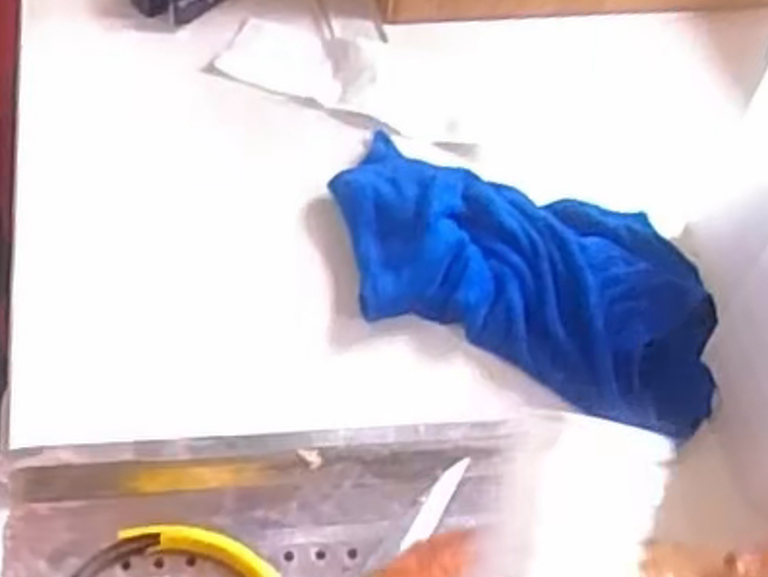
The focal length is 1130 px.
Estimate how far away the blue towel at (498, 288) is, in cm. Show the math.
Edges: (329, 192), (717, 318)
Real size ≈ 25.8 cm
Apparent size = sqrt((717 - 329)^2 + (318 - 192)^2) = 408 px
Depth = focal length * real size / apparent size = 1130 * 25.8 / 408 = 71.5 cm
